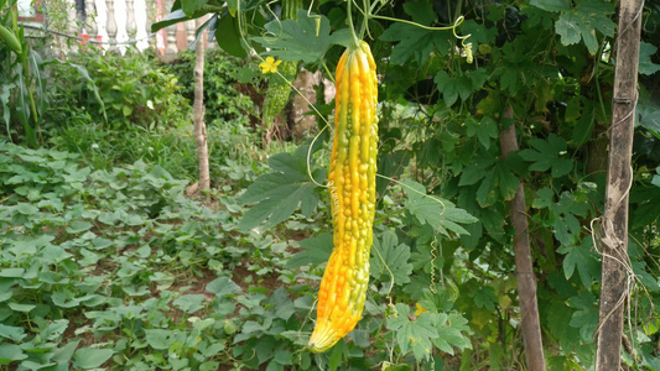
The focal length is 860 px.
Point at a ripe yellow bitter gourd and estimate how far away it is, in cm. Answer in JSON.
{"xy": [349, 197], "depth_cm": 79.1}
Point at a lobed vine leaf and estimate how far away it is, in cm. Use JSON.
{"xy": [301, 37], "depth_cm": 94.4}
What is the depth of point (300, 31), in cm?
94.4
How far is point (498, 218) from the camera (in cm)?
119.7
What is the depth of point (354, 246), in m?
0.80
